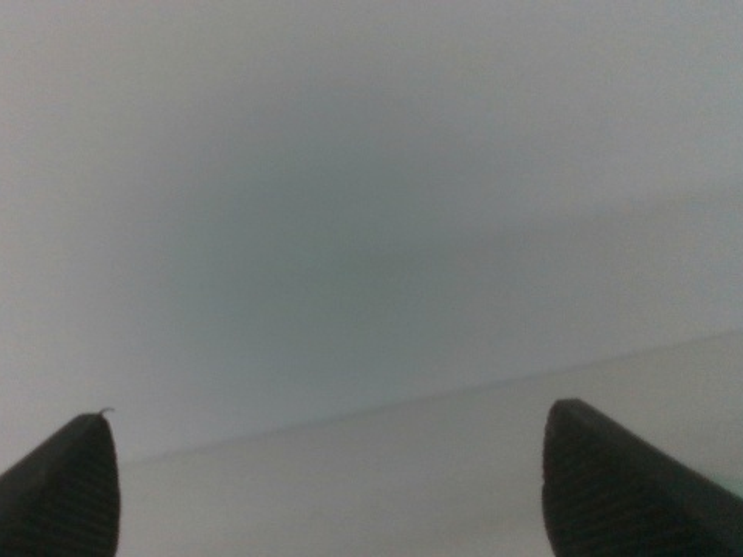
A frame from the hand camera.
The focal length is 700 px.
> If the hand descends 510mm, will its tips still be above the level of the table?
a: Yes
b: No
b
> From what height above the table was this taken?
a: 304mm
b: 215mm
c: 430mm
c
